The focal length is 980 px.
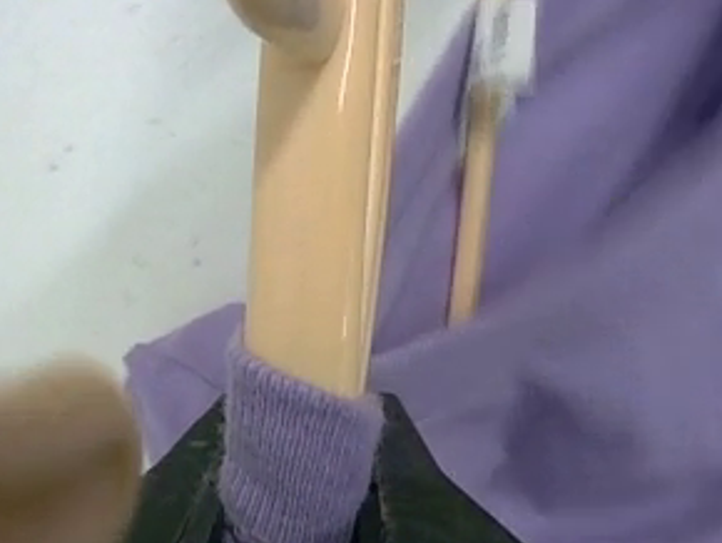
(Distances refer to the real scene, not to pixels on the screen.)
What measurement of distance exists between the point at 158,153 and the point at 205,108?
2.1 centimetres

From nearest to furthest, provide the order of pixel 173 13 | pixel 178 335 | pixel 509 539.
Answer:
pixel 509 539
pixel 178 335
pixel 173 13

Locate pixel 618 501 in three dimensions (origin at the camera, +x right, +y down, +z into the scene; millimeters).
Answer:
(60, 54, 226)

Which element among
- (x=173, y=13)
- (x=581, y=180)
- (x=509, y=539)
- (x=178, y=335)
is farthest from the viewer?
(x=173, y=13)

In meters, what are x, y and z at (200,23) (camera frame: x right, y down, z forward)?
(-0.053, -0.082, 0.323)

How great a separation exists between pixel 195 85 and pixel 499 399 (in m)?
0.159

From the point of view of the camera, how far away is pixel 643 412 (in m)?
0.224

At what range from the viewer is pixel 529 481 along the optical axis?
0.225 m

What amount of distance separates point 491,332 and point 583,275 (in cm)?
2.7

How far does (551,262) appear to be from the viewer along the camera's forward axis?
236 mm

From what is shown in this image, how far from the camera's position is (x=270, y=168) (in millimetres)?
98

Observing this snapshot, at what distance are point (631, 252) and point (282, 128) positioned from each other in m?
0.152

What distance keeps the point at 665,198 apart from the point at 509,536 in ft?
0.545

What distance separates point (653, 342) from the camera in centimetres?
22.7

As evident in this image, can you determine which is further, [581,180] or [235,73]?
[235,73]

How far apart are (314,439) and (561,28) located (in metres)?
0.166

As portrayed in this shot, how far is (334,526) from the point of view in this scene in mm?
96

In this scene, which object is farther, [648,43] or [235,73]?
[235,73]

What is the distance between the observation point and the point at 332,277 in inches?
3.88

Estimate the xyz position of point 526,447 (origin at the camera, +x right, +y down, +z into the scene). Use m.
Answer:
(0.038, 0.041, 0.224)

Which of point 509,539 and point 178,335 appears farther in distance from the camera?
point 178,335

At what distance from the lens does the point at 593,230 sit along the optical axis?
0.786 ft

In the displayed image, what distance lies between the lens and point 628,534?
22.8 centimetres
